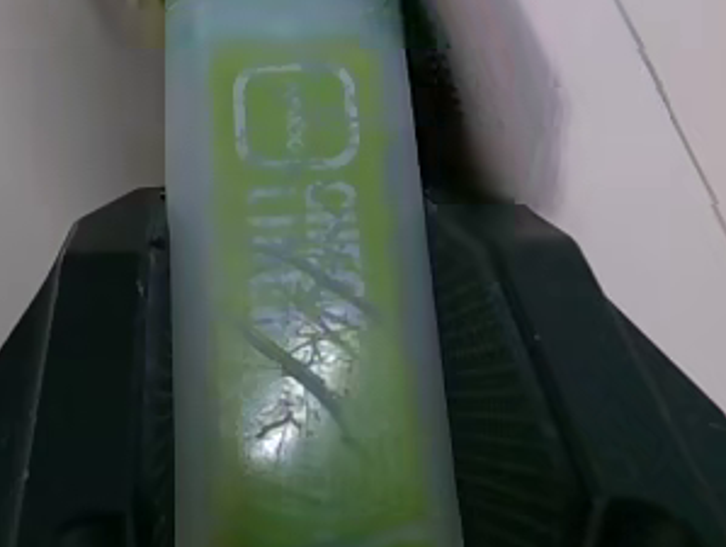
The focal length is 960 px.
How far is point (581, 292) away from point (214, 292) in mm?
28

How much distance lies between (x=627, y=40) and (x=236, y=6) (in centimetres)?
21.7

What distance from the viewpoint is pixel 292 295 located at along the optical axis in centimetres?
7.8

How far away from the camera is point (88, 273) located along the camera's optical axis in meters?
0.072

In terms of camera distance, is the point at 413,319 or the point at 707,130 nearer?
the point at 413,319

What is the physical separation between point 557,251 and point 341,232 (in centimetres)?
1.7

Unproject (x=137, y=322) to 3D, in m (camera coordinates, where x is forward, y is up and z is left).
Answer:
(0.069, -0.004, 0.016)

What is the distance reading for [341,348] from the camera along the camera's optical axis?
0.077 meters

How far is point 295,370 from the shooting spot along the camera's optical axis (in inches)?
2.99

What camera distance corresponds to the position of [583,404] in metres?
0.066

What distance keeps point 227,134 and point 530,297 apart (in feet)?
0.092

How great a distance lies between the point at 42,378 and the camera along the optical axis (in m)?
0.064

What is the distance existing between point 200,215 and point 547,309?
0.093 ft

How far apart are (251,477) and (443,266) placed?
23 mm

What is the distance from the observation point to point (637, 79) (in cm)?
27.7

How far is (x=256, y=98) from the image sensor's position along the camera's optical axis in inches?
3.25

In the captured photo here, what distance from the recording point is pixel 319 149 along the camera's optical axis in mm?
82

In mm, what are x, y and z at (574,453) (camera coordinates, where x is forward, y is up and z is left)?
(64, -11, -13)

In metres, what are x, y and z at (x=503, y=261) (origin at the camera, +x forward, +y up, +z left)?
(0.076, 0.001, -0.010)
